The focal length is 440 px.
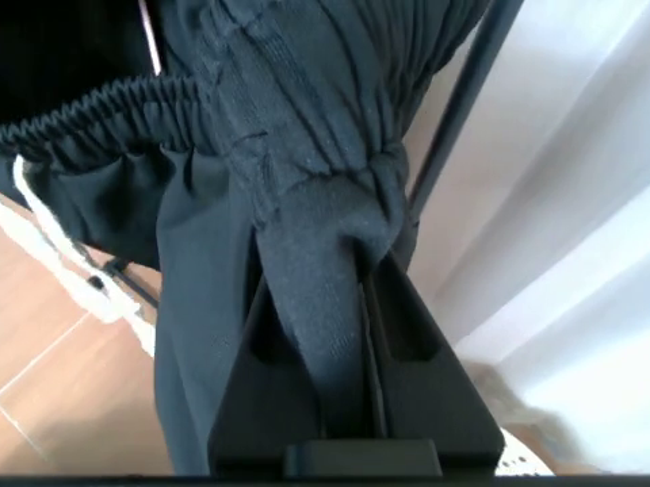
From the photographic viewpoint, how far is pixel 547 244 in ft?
2.385

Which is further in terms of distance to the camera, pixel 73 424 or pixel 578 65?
pixel 73 424

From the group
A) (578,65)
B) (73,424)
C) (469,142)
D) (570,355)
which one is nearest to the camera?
(578,65)

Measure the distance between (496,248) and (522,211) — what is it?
0.368 feet

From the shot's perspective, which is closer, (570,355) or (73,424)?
(570,355)

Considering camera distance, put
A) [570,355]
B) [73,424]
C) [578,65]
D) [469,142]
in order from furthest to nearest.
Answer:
[73,424] > [570,355] > [469,142] > [578,65]

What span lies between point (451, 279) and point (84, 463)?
102.6 cm

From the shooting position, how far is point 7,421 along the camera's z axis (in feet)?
3.497

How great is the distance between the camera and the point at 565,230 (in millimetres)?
690

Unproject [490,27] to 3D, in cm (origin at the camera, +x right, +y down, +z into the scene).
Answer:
(10.7, -14.0, 28.8)

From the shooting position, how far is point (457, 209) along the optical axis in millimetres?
834

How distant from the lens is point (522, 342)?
99.1 centimetres

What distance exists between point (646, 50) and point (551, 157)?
0.657ft

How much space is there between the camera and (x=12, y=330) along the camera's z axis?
120.3 centimetres

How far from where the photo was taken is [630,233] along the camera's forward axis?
634 millimetres

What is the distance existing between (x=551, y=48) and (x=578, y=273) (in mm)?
387

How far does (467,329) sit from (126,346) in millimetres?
946

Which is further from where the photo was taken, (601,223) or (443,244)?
(443,244)

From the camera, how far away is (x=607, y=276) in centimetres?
72.1

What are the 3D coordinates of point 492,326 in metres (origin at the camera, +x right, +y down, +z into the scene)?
(0.364, 0.183, 0.970)

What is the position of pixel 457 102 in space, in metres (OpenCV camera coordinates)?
(0.101, -0.108, 0.339)

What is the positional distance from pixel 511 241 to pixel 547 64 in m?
0.348

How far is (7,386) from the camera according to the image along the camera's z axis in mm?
1115
